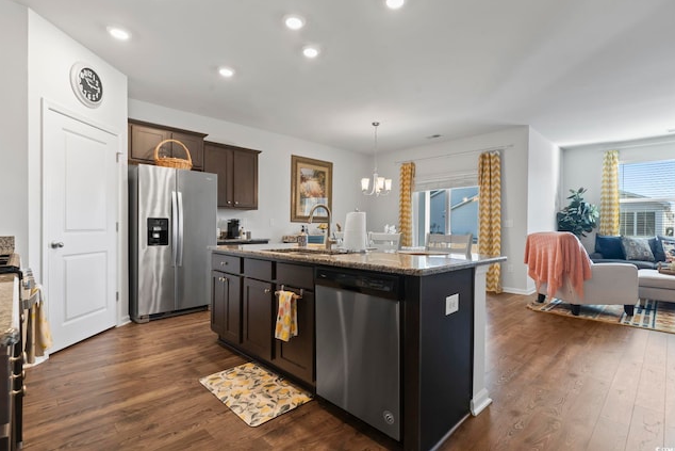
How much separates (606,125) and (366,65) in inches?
173

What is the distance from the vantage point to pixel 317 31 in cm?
268

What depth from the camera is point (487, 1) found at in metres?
2.31

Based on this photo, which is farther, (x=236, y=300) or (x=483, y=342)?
(x=236, y=300)

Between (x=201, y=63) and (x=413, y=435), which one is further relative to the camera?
(x=201, y=63)

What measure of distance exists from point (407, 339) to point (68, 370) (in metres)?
2.54

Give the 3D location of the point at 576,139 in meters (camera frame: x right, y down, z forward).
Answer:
(4.37, -1.58, 6.07)

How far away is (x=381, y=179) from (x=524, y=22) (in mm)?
2649

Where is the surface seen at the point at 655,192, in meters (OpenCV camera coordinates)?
(5.80, -0.60, 6.07)

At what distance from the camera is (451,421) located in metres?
1.77

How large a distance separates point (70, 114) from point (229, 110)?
195 cm

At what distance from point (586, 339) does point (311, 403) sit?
2.78 metres

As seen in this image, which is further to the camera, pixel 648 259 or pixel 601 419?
pixel 648 259

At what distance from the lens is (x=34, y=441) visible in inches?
64.7

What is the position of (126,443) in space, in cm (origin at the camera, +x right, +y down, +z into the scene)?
(-106, 108, 166)

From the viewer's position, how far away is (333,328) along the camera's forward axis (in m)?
1.88

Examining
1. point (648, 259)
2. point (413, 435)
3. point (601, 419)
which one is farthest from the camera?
point (648, 259)

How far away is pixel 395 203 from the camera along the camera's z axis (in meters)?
7.05

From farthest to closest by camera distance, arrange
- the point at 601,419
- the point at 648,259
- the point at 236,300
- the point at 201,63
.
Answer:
the point at 648,259 → the point at 201,63 → the point at 236,300 → the point at 601,419

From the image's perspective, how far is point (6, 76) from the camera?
243 cm

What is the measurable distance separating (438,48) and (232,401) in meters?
3.18

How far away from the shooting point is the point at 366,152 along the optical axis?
23.7ft

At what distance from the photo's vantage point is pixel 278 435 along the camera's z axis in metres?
1.73
